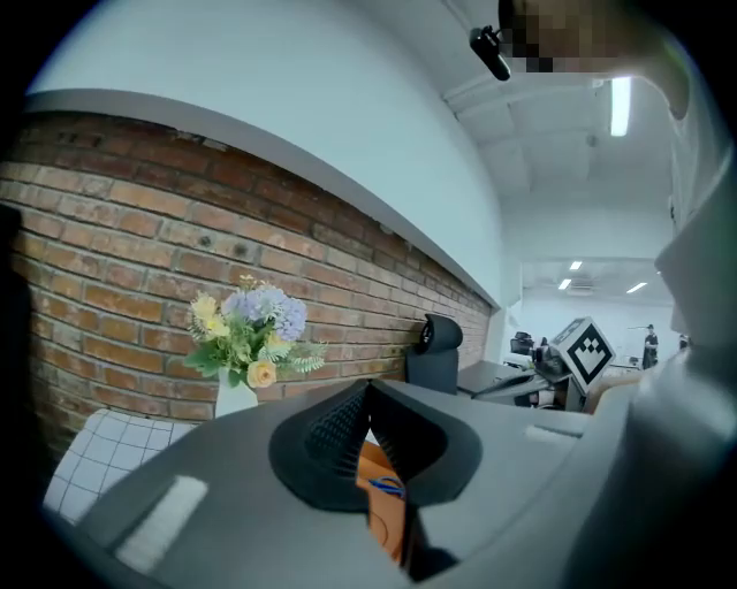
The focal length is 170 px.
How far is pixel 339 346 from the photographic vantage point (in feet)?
1.761

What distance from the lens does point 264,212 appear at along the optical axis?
374 millimetres

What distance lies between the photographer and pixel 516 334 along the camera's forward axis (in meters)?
3.304

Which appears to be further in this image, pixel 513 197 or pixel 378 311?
pixel 513 197

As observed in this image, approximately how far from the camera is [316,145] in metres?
0.308

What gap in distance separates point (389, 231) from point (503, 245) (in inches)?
86.89

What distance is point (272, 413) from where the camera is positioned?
6.1 centimetres

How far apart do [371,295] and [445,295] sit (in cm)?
60.3

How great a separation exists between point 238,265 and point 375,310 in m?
0.455

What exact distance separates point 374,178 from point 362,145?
10.4cm

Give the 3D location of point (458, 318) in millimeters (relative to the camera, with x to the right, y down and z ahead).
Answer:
(668, 175, 1180)

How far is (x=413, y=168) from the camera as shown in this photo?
21.70 inches

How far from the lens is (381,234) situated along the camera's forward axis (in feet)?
2.091

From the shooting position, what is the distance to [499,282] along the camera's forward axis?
5.547 ft

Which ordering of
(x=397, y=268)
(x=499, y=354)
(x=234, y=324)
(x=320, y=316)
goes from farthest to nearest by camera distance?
(x=499, y=354), (x=397, y=268), (x=320, y=316), (x=234, y=324)

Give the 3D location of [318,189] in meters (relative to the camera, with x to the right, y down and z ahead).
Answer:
(-0.146, -0.313, 0.461)

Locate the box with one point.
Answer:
(386,526)

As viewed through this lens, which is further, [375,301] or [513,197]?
[513,197]
